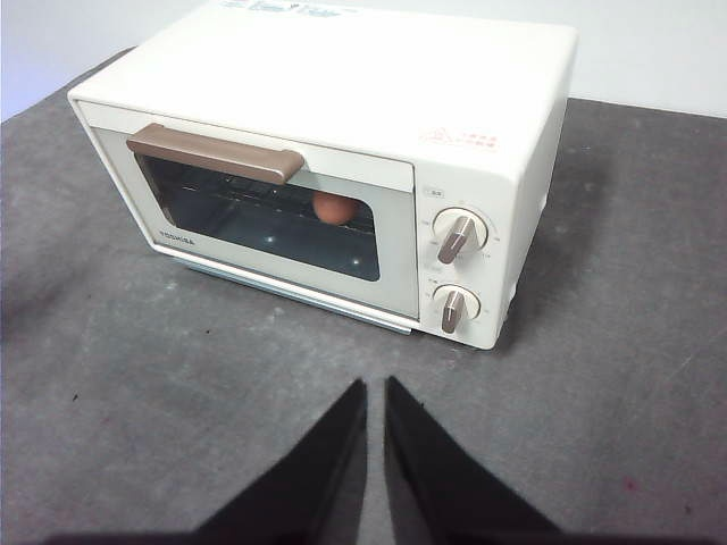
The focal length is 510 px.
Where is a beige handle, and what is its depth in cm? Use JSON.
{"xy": [231, 158], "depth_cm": 34.9}
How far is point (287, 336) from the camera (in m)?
0.477
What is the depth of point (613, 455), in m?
0.377
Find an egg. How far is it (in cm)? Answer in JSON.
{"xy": [334, 209], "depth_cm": 40.7}
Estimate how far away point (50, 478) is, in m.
0.401
